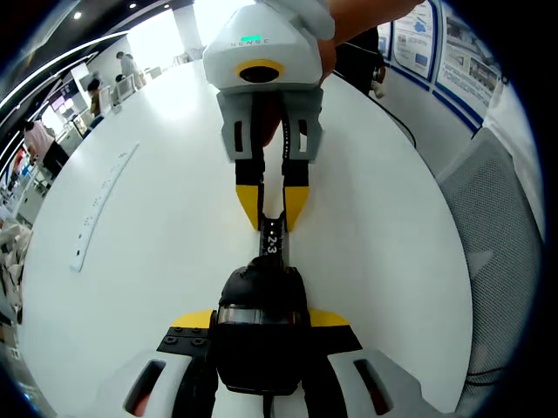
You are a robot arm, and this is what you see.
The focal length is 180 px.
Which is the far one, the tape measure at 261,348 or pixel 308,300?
Pixel 308,300, it's more distant.
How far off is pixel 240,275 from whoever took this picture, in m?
It's roughly 0.087 m from the lens.
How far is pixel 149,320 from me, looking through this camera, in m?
The depth is 0.140 m.
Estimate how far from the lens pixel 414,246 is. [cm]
The depth is 16.1 cm.
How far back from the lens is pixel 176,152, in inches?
Roughly 10.6 in from the viewpoint.
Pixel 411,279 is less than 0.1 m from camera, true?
no
